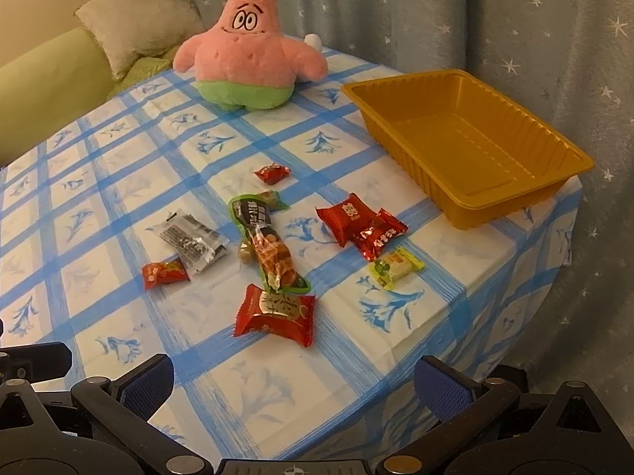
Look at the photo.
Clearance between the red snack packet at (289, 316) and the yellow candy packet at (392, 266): 59 mm
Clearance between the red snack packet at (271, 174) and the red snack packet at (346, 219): 96 mm
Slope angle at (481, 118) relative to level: 73 degrees
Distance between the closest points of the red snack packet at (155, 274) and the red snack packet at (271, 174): 133 mm
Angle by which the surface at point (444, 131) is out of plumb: 89 degrees
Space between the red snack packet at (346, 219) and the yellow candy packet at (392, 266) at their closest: 30 mm
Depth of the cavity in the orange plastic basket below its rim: 65 mm
